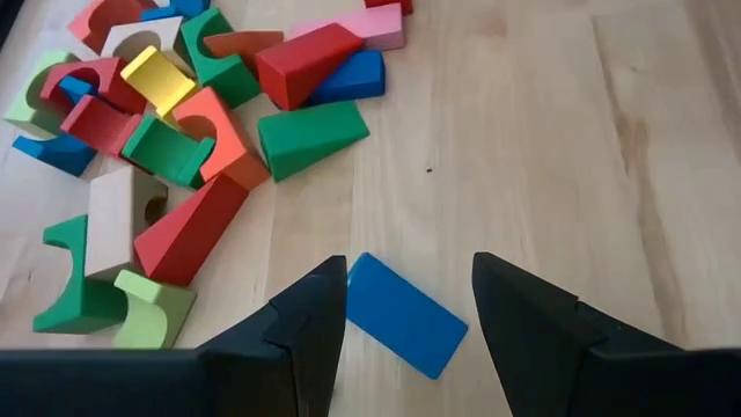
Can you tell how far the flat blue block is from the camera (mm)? 172 mm
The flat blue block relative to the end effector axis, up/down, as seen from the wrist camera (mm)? 47 mm down
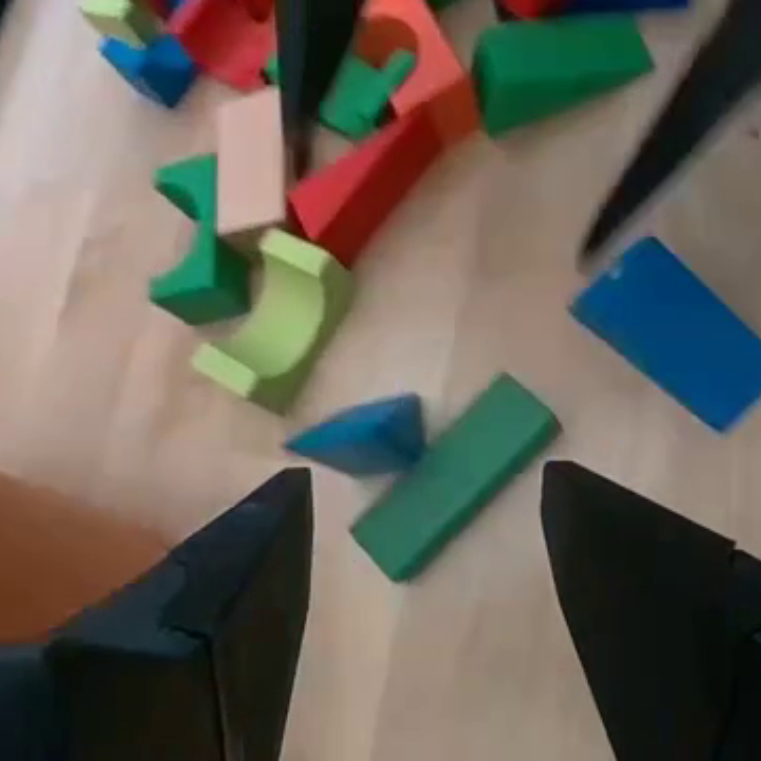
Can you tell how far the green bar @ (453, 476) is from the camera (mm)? 224 mm
